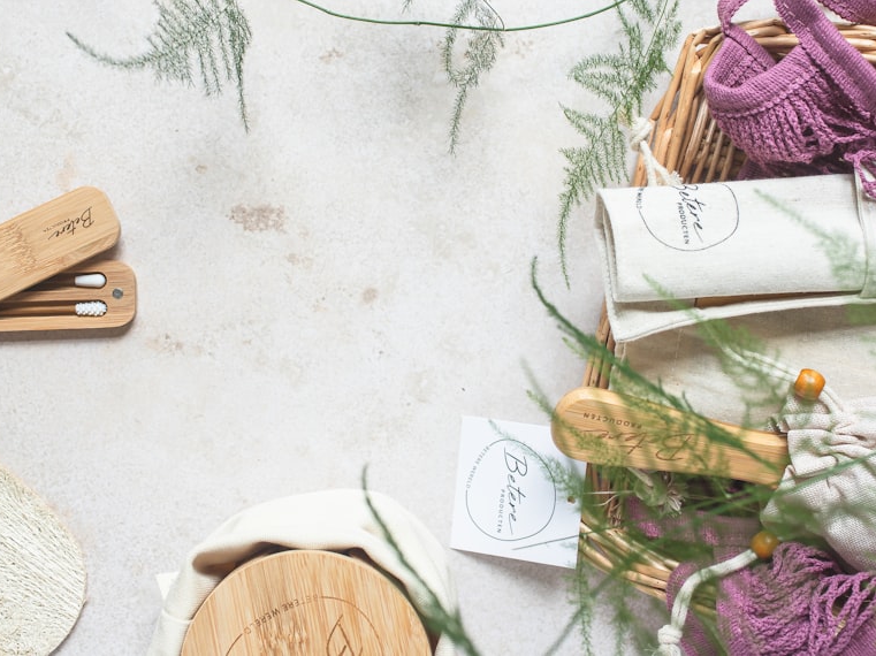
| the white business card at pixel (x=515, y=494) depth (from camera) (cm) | 58.1 |
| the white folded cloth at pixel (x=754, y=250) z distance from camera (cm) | 51.0 |
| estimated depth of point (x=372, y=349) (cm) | 59.3 |
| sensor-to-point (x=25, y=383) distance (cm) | 60.1 |
